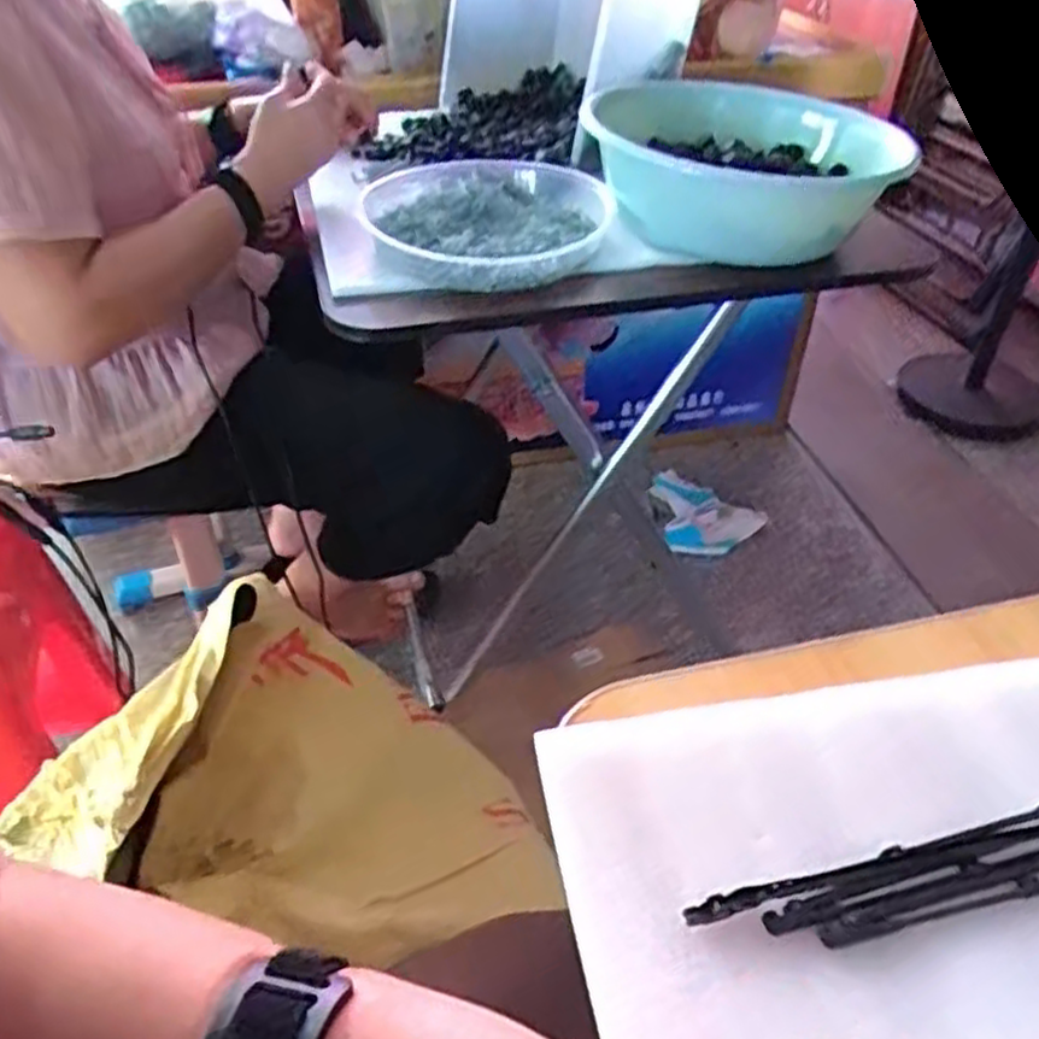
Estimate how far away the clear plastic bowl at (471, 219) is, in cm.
80.7
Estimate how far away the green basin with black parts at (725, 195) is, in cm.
84.3
